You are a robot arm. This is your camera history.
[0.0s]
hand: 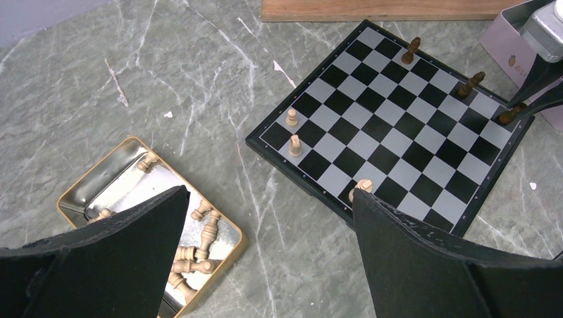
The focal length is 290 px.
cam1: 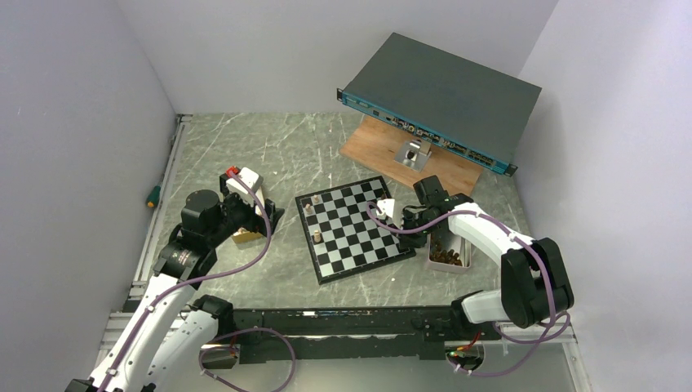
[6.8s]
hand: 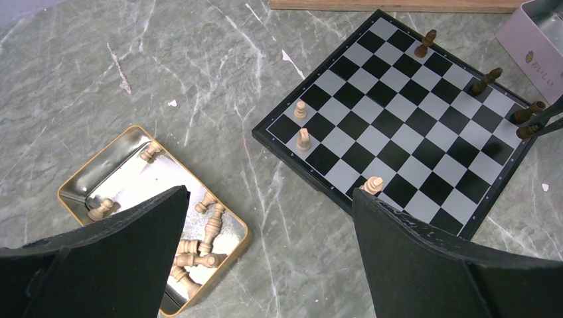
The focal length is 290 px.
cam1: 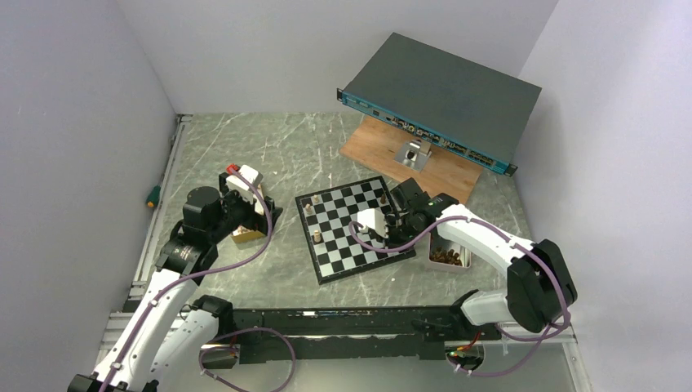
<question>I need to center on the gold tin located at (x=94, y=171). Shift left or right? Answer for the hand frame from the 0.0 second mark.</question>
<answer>Left.</answer>
